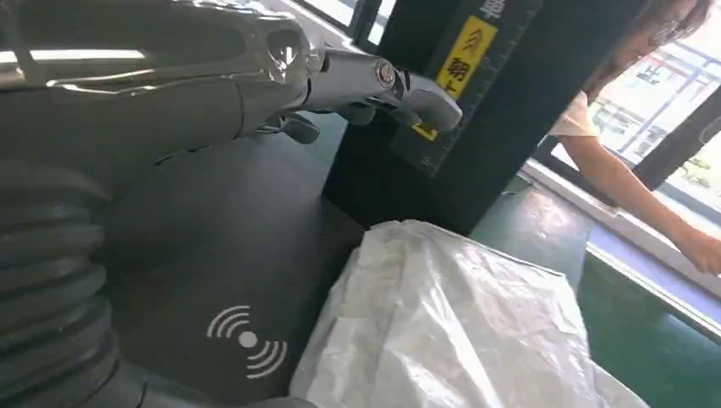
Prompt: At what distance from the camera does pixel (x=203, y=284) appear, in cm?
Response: Estimated at 26.8cm.

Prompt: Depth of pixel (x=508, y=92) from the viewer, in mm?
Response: That's 256mm.

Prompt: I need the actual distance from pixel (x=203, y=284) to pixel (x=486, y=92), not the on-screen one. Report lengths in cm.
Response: roughly 25.1cm

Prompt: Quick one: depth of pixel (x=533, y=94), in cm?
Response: It's roughly 24.7cm from the lens.

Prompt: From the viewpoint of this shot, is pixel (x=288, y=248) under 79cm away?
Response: yes

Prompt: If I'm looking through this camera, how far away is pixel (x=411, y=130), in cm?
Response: Somewhere near 30.5cm.

